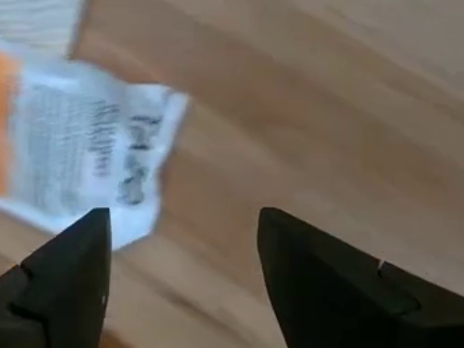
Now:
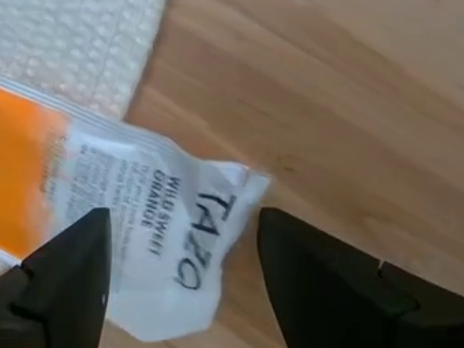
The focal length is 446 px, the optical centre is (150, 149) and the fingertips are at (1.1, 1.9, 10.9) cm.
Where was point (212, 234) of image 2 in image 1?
[147, 150]
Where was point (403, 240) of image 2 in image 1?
[298, 142]
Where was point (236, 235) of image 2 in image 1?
[167, 149]
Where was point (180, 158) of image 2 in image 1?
[115, 86]
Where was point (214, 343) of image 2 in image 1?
[153, 248]
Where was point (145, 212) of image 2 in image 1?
[92, 139]
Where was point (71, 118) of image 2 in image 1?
[23, 61]
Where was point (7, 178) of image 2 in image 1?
out of view
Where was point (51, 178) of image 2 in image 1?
[11, 117]
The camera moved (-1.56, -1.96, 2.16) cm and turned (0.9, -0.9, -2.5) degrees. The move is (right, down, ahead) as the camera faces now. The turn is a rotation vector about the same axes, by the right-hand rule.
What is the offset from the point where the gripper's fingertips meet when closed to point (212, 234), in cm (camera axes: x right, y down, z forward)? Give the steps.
Same point in image 1: (147, 150)
Lens distortion: small
With the camera's turn undone = (147, 150) rotated by (-0.9, 0.9, 2.5) degrees = (154, 157)
Parallax in y = 157 - 234 = -77 px
Pixels from centre = 157 - 149 = 8 px
Depth = (focal length · move down - pixels from centre · move ahead) / parallax = (446 · (-1.96) - 8 · 2.16) / (-77) = (-874.16 - 17.28) / (-77) = -891.44 / (-77) = 11.6 cm
Right of the camera = (x - centre x) · depth / focal length = (212 - 150) · 11.6 / 446 = 1.6 cm
Down from the camera = (y - centre y) · depth / focal length = (234 - 149) · 11.6 / 446 = 2.2 cm
From the fingertips = (right, down, depth) - fingertips = (1.6, 2.2, 11.6) - (1.1, 1.9, 10.9) = (0.5, 0.3, 0.7) cm
Would the fingertips close on that exact spot? maybe
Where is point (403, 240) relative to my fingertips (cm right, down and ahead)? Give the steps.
Same point in image 1: (298, 142)
Lens distortion: small
With the camera's turn undone = (298, 142) rotated by (-0.9, 0.9, 2.5) degrees = (306, 156)
Parallax in x = 306 - 403 = -97 px
Pixels from centre = 306 - 150 = 156 px
Depth = (focal length · move right - pixels from centre · move ahead) / parallax = (446 · (-1.56) - 156 · 2.16) / (-97) = (-695.76 - 336.96) / (-97) = -1032.72 / (-97) = 10.6 cm
Right of the camera = (x - centre x) · depth / focal length = (403 - 150) · 10.6 / 446 = 6.0 cm
Down from the camera = (y - centre y) · depth / focal length = (240 - 149) · 10.6 / 446 = 2.2 cm
From the fingertips = (right, down, depth) - fingertips = (6.0, 2.2, 10.6) - (1.1, 1.9, 10.9) = (4.9, 0.3, -0.3) cm
Would the fingertips close on that exact spot? no
